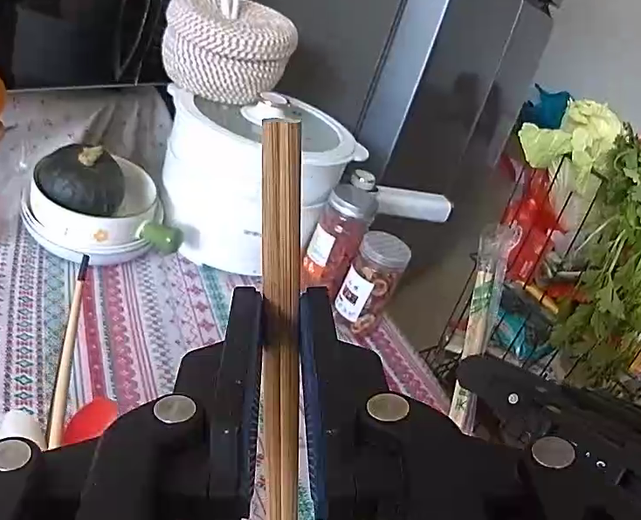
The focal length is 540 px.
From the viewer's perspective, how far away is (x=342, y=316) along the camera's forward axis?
2.101 feet

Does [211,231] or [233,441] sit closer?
[233,441]

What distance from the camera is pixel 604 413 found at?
21.4 cm

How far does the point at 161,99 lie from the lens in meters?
0.862

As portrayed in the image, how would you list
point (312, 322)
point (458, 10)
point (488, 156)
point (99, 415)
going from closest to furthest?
point (312, 322)
point (99, 415)
point (458, 10)
point (488, 156)

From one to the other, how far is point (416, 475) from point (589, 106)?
0.595 m

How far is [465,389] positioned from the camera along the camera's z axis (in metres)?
0.270

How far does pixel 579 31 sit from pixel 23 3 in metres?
3.033

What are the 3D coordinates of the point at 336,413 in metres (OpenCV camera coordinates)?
(0.003, 0.025, 0.085)

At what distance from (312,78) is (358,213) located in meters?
0.377

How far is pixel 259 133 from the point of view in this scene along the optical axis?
0.611m

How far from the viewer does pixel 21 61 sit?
1.918ft

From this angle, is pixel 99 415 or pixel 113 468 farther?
pixel 99 415

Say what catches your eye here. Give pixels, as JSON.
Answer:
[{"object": "white spoon", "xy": [22, 422]}, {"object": "wire vegetable rack", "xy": [603, 276]}]

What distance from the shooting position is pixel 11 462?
65 mm

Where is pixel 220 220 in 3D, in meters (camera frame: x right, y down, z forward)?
(-0.115, -0.045, 0.612)

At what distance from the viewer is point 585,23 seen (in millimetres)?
2644

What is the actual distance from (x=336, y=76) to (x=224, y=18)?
30.1 centimetres
